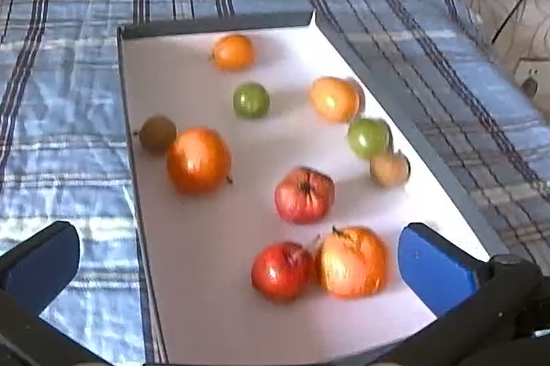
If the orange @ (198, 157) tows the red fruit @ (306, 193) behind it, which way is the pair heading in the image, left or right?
left

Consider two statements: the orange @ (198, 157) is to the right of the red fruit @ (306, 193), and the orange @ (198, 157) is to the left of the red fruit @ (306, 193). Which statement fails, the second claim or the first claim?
the first claim

